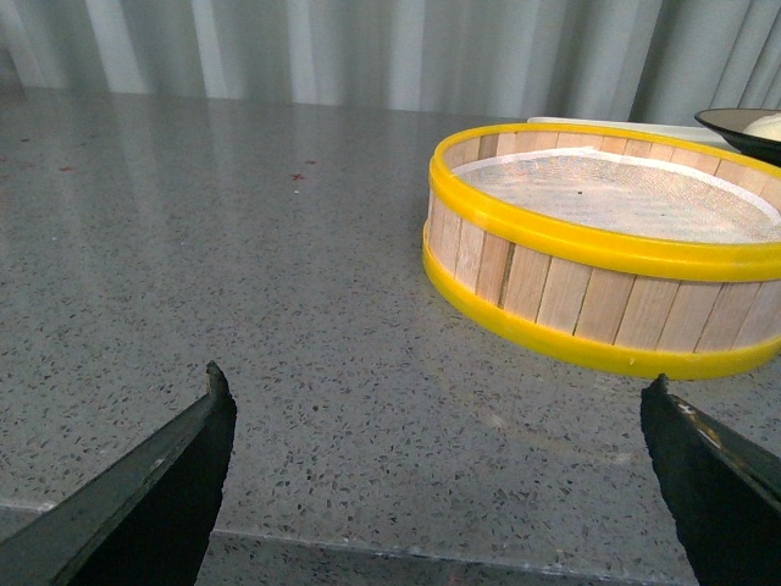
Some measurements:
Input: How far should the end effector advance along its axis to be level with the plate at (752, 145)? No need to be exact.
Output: About 26 cm
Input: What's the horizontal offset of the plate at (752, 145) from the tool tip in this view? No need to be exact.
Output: 24 cm to the right
